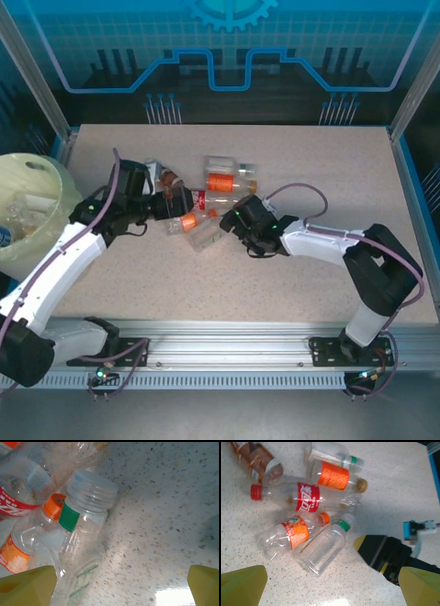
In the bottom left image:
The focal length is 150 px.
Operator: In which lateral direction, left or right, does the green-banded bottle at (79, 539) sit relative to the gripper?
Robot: Left, no doubt.
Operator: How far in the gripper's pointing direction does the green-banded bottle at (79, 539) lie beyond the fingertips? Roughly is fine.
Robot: 3 cm in the pointing direction.
